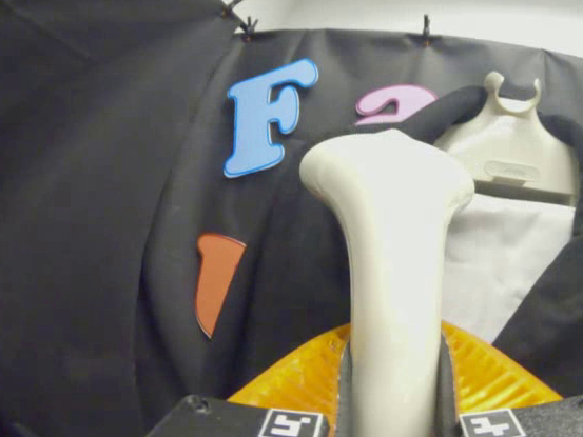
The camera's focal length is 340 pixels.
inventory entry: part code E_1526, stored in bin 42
Q: which is nearer, pixel (125, 277) or the point near (502, 256)
A: The point near (502, 256)
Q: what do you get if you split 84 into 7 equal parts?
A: each part is 12.
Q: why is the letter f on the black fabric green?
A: it's actually blue
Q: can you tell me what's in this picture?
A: a smooth cream-white object with a flared top sits in front of the camera, with colorful letter shapes on black fabric, an orange ridged thing and another off-white plastic item behind it.
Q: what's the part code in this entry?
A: E_1526
